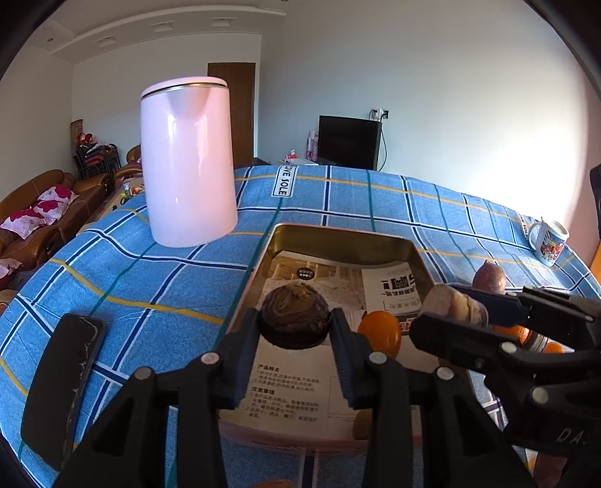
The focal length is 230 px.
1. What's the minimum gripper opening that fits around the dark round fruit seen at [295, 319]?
I'd put it at 4 cm.
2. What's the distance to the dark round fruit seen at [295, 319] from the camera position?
Looks like 11 cm.
